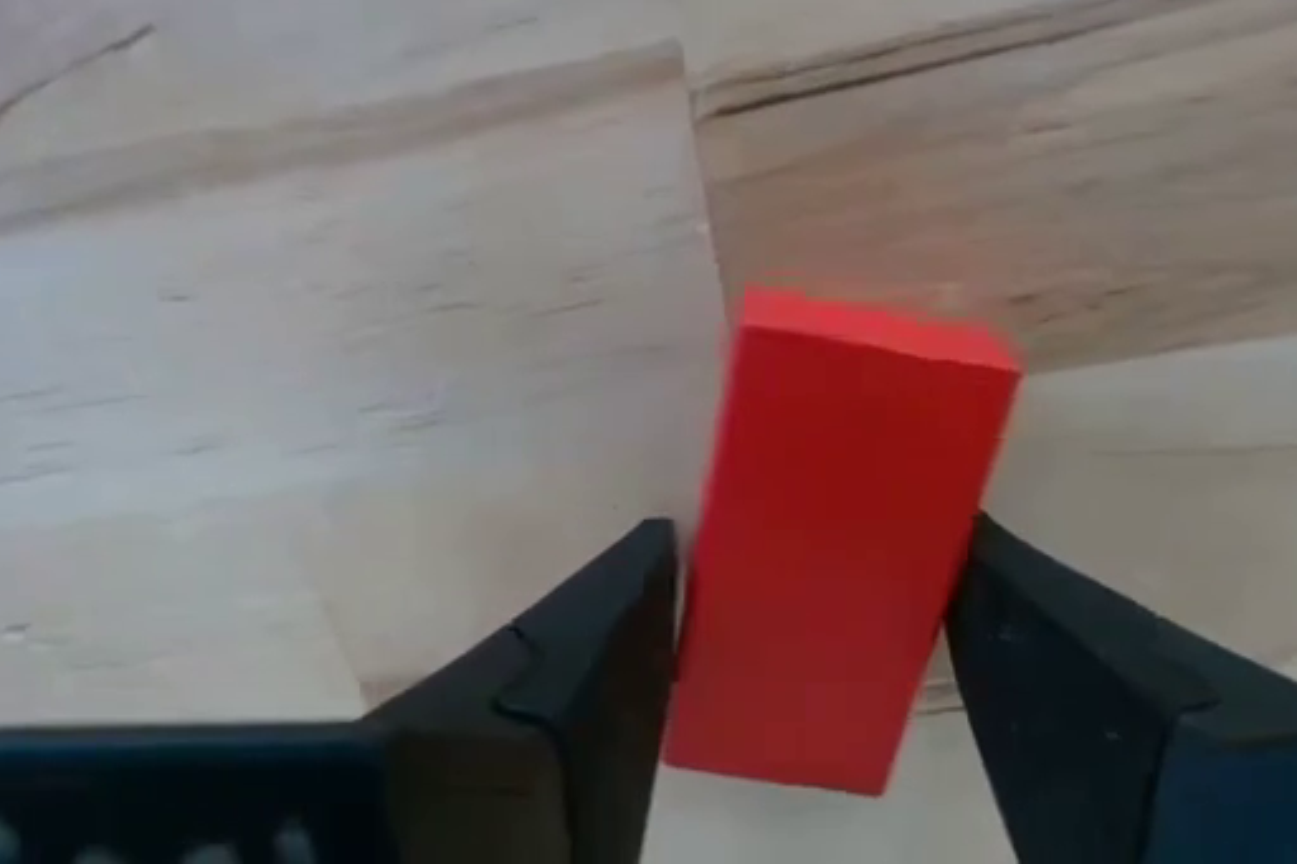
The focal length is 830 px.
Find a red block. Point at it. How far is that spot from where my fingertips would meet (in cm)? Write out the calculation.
Where the fingertips would meet: pixel (820, 551), depth ~ 10.9 cm
Red block: pixel (867, 404), depth ~ 7.9 cm
Forward = object depth - fingertip depth = 7.9 - 10.9 = -3.0 cm
Right of the fingertips ~ 0.2 cm
Down from the fingertips ~ -1.9 cm
Distance = sqrt(forward**2 + right**2 + down**2) = sqrt((-3.0)**2 + 0.2**2 + (-1.9)**2) = 3.6 cm
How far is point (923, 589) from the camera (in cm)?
8.7
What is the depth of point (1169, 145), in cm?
8.3
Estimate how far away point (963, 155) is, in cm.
8.3
